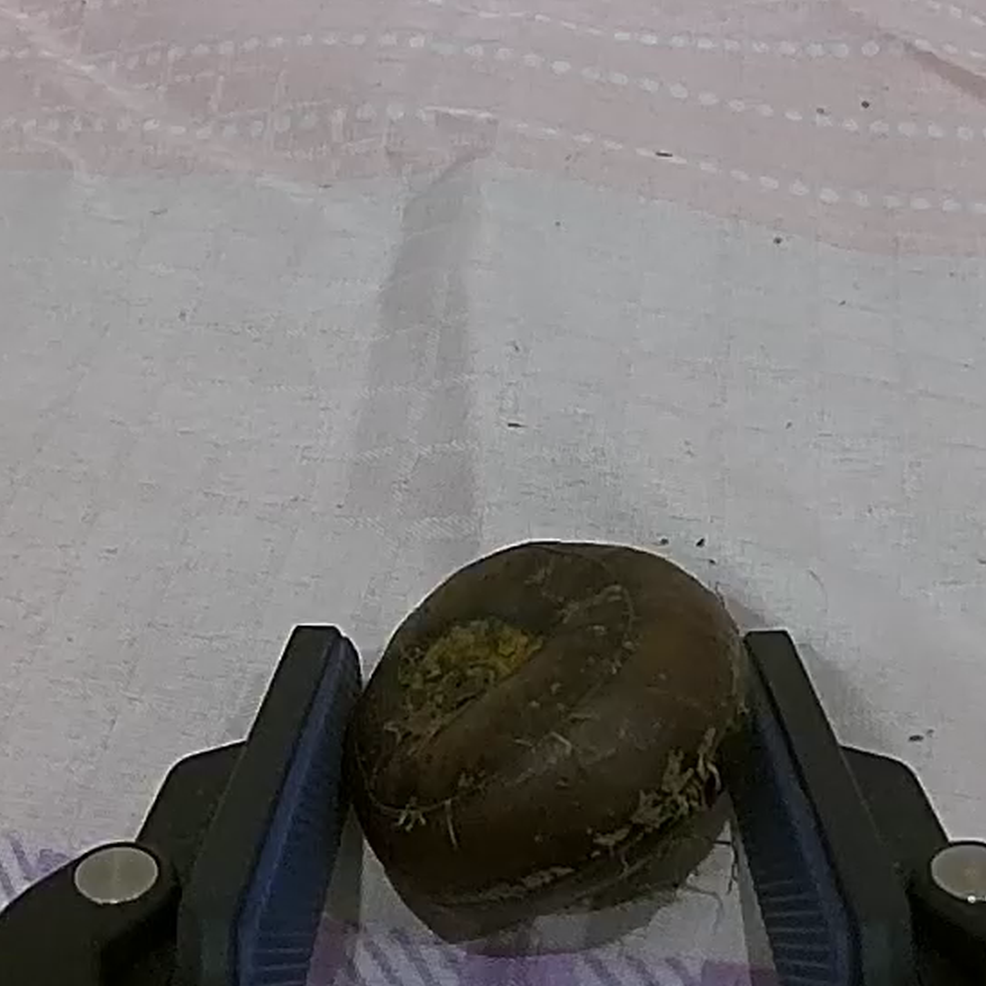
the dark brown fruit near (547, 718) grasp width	37 mm.
